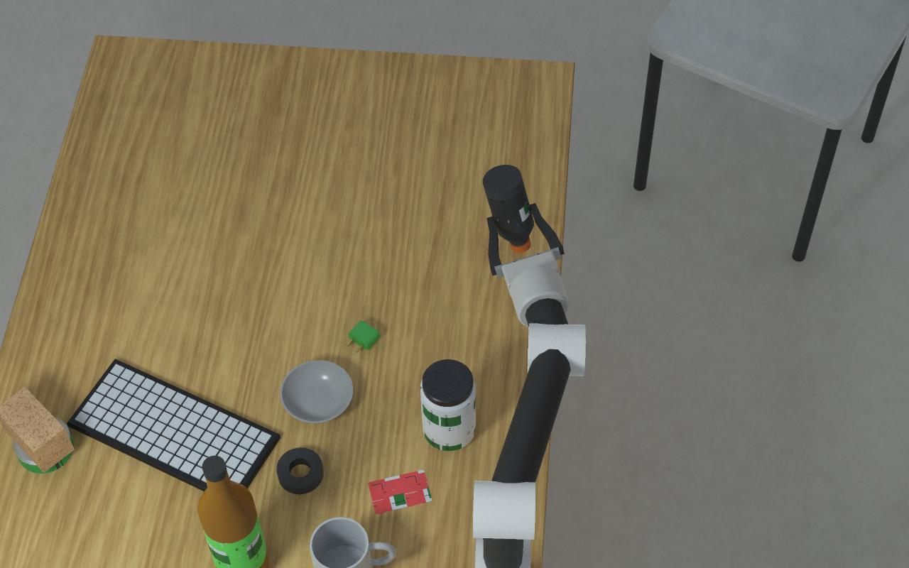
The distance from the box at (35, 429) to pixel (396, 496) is 0.54 meters.
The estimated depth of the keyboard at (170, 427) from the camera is 2.38 meters.
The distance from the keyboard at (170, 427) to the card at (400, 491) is 0.36 meters.
